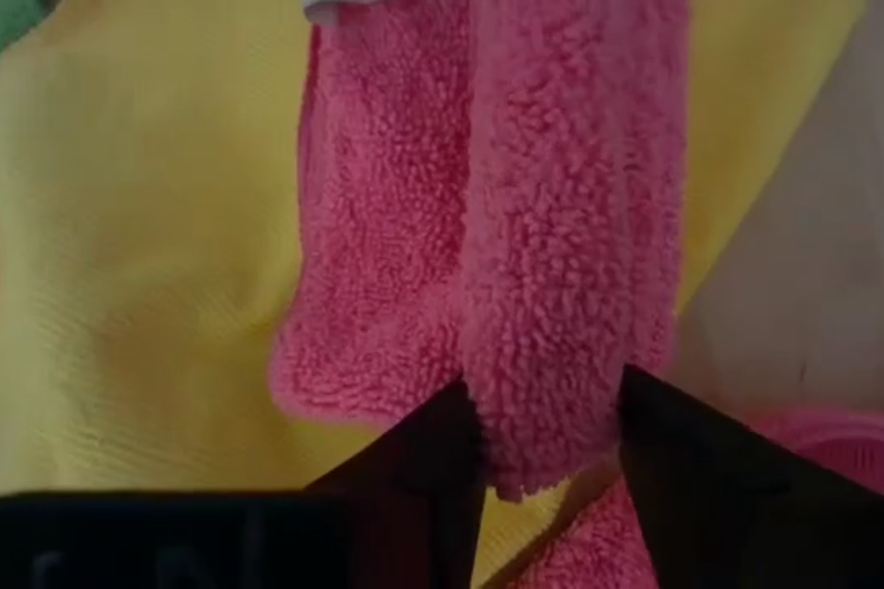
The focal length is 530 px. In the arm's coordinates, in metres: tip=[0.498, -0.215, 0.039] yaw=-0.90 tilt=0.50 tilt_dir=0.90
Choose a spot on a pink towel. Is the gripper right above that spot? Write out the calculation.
Pink towel: at (560, 246)
Spot straight below the gripper: (560, 392)
Error right in the image ≈ 0.001 m
Error up in the image ≈ 0.026 m
Image right, in the arm's axes = (cos(yaw), sin(yaw)) = (cos(-0.90), sin(-0.90)) = (0.622, -0.783)
Image up, in the arm's axes = (-sin(yaw), cos(yaw)) = (0.783, 0.622)
Move = error right × image right + error up × image up = 0.001 × (0.622, -0.783) + 0.026 × (0.783, 0.622) = (0.021, 0.015) m
Goal = tip + move = (0.498, -0.215) + (0.021, 0.015) = (0.519, -0.200) m
Distance to move = √(0.021² + 0.015²) = 0.026 m
Lined up (within 0.02 m)? 0.026 ≥ 0.02, so no
